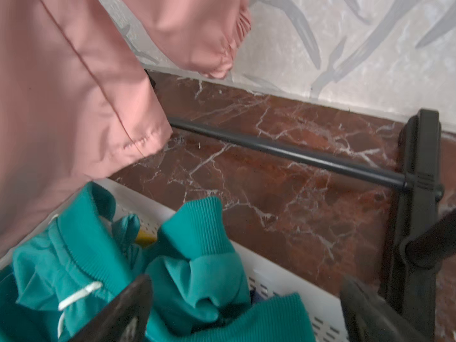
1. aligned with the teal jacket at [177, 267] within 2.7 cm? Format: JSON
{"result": false}
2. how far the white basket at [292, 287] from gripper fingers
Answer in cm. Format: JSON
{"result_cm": 6.9}
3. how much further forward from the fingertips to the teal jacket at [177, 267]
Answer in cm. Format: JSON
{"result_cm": 3.9}
